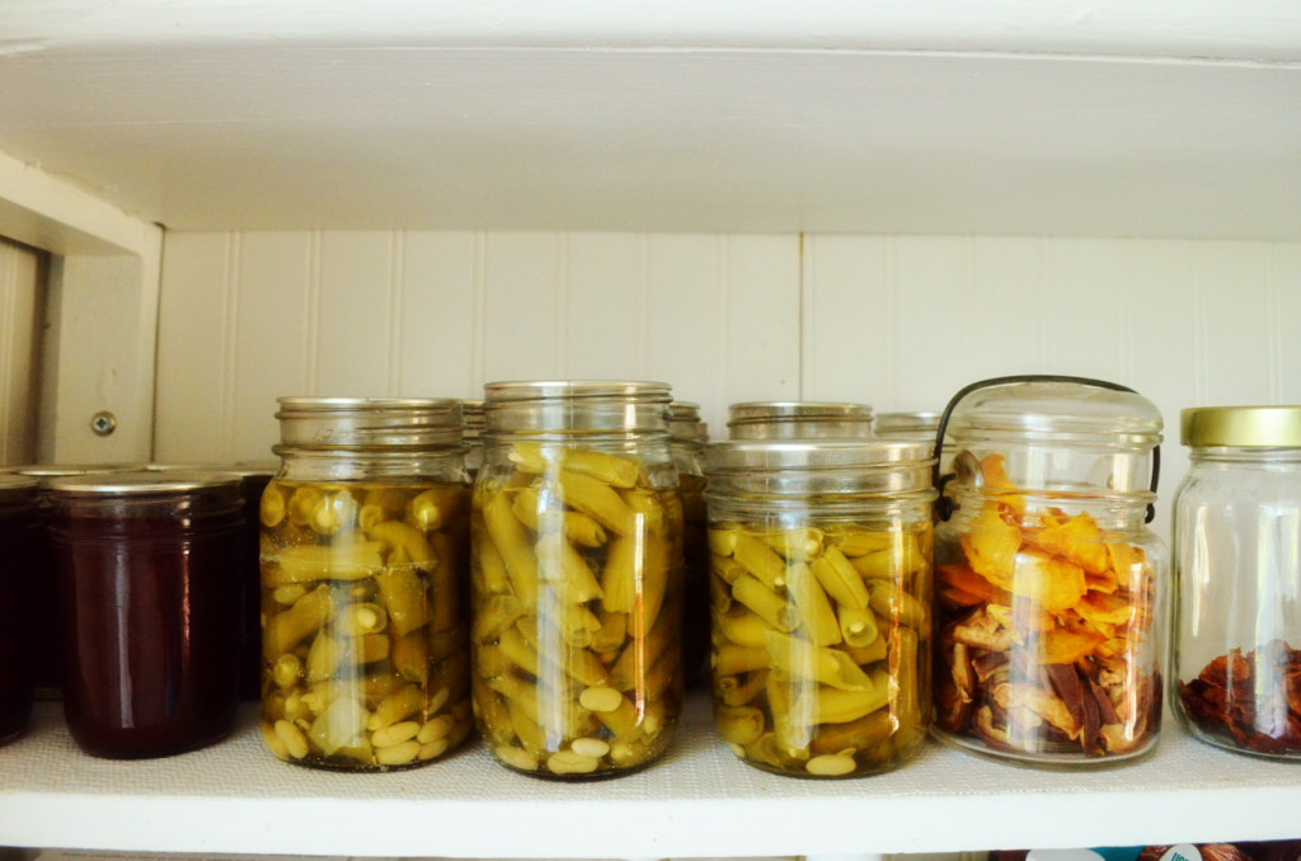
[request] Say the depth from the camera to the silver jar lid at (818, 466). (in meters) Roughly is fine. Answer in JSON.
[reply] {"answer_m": 0.36}
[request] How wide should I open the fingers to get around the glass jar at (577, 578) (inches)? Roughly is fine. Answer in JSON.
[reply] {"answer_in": 3}
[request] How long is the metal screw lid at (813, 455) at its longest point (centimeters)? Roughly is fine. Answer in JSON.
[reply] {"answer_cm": 9}
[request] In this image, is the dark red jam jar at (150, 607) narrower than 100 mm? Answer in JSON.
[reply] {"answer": true}
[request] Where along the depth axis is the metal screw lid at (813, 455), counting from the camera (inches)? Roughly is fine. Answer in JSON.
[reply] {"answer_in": 14}
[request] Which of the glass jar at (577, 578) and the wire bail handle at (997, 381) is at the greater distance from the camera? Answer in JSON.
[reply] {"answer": "wire bail handle"}
